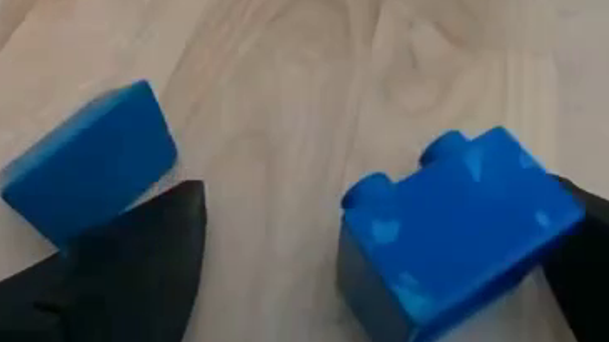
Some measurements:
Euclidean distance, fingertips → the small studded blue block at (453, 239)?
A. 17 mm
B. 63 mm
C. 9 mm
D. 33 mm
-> D.
